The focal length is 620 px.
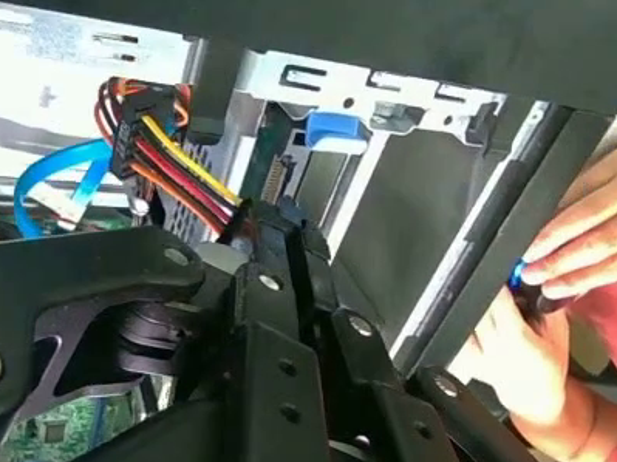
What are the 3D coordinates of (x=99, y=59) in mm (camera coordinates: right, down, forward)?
(-45, -37, 131)

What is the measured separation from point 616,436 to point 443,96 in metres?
0.69

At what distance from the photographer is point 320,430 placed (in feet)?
0.28

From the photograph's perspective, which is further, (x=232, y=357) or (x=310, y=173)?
(x=310, y=173)

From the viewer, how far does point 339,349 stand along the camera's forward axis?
118 mm

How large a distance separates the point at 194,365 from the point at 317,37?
79 millimetres

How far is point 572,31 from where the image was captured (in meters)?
0.17

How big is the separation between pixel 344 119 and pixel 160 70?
60 millimetres

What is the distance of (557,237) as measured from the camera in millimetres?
467

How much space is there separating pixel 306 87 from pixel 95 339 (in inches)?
3.26

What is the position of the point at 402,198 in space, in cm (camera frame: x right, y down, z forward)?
(4.0, -1.3, 27.1)

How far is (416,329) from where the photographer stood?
23.7 centimetres

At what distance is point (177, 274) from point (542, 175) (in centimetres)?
13.7

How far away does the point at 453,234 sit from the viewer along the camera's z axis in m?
0.22

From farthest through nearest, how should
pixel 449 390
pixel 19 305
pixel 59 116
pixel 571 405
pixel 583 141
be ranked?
pixel 571 405
pixel 59 116
pixel 583 141
pixel 449 390
pixel 19 305

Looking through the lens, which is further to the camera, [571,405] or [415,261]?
[571,405]

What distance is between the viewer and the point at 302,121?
181 millimetres

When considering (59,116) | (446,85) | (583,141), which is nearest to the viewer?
(446,85)

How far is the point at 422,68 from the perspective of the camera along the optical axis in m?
0.16

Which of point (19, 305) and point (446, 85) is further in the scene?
point (446, 85)

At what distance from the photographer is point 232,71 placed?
14.5 cm

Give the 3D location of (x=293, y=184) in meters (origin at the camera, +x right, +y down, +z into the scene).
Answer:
(-0.005, -0.014, 0.192)
